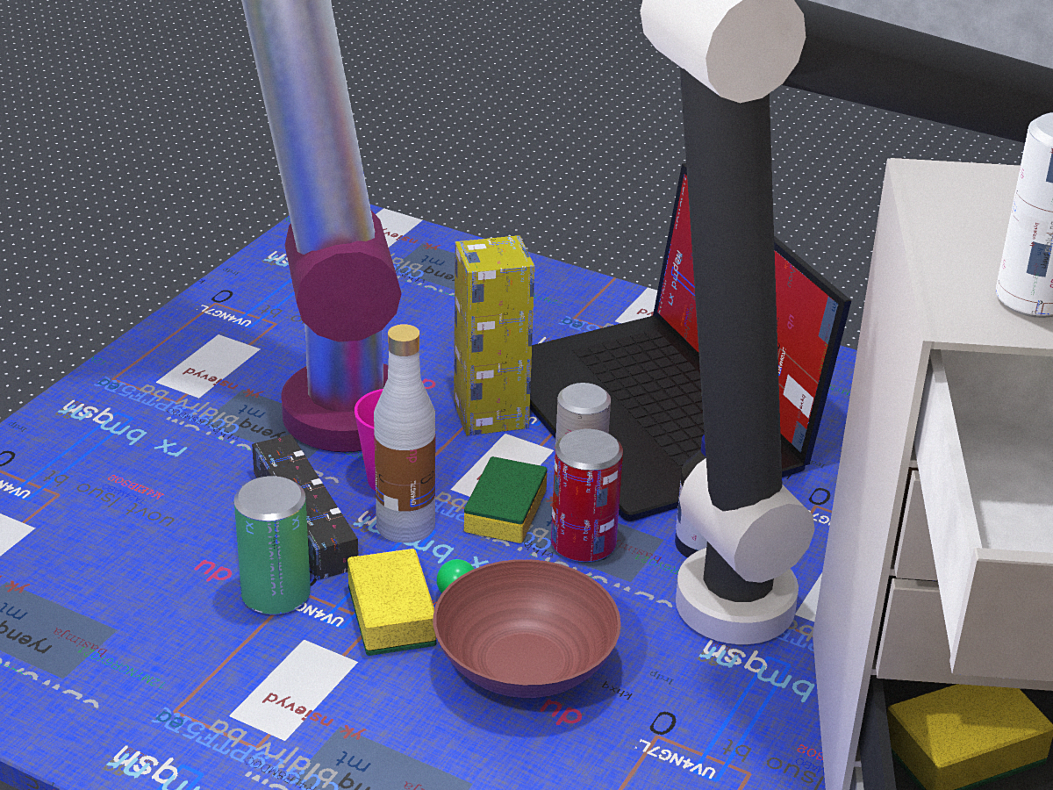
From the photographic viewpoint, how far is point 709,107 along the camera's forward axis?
139.7cm

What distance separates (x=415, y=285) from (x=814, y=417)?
22.50 inches

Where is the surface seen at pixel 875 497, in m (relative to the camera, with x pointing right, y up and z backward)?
(0.267, -0.078, -1.397)

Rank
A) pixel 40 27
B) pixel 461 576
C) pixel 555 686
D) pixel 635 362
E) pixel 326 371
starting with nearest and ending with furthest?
pixel 555 686, pixel 461 576, pixel 326 371, pixel 635 362, pixel 40 27

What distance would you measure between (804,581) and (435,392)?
490 mm

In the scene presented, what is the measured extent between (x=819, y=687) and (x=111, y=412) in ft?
2.75

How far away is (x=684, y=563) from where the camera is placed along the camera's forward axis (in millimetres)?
1767

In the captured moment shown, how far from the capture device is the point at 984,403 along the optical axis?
1314 millimetres

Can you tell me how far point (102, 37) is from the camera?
460.3 centimetres

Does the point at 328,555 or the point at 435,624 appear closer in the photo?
the point at 435,624

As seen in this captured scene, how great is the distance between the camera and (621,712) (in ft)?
5.39

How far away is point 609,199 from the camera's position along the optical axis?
13.030 ft

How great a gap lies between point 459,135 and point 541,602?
2604 millimetres

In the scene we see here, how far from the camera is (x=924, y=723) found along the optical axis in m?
1.43

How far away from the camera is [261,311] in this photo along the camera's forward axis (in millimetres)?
2184

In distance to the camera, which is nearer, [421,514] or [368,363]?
[421,514]

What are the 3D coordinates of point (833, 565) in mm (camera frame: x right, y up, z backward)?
(272, -151, -1618)
